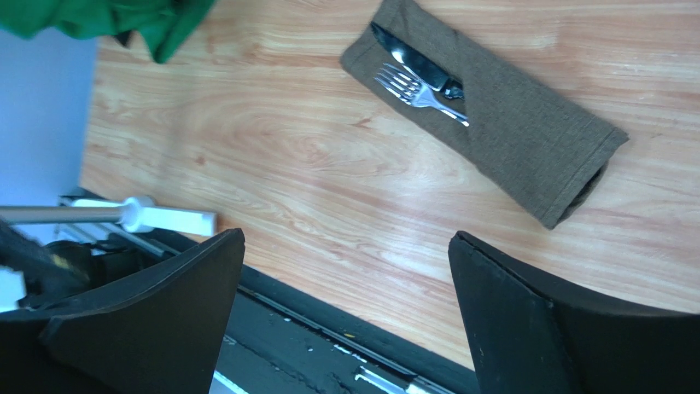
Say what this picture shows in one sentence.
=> It shows a robot gripper's view of a wooden surface holding a folded cloth with cutlery tucked inside.
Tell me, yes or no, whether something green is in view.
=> Yes, there is green fabric at the top left.
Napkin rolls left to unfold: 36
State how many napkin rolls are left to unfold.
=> 36 napkin rolls
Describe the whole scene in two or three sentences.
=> A folded grey-brown cloth with a fork and a knife tucked into it lies on a light wood-grain surface. Two dark gripper fingers reach in from the bottom of the view, and a piece of green fabric shows at the top left. Dark and metallic equipment is visible along the lower left, beyond the edge of the surface.
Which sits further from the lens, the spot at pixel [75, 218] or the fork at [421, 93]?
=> The spot at pixel [75, 218].
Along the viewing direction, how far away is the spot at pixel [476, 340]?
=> 11.7 centimeters.
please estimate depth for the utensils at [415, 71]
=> 33.1 centimeters.
